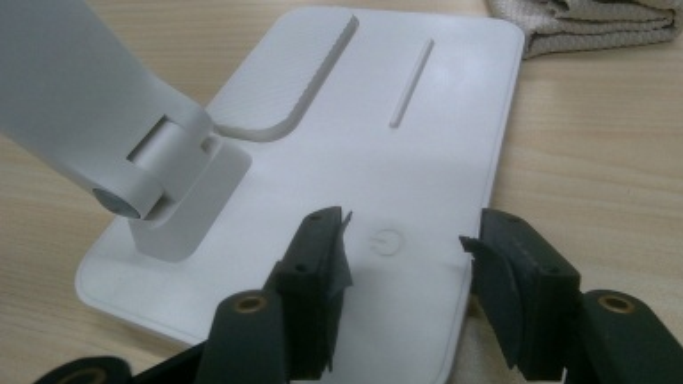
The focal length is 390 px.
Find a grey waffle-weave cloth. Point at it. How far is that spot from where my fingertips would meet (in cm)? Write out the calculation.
Where the fingertips would meet: at (407, 236), depth ≈ 11.2 cm
Grey waffle-weave cloth: at (566, 25), depth ≈ 16.5 cm
Ahead = object depth − fingertip depth = 16.5 − 11.2 = 5.3 cm
Right of the fingertips ≈ 7.3 cm
Down from the fingertips ≈ -8.7 cm
Total distance = √(ahead² + right² + down²) = √(5.3² + 7.3² + (-8.7)²) = 12.5 cm
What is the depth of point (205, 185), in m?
0.127
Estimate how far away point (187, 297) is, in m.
0.115
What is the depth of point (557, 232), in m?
0.125
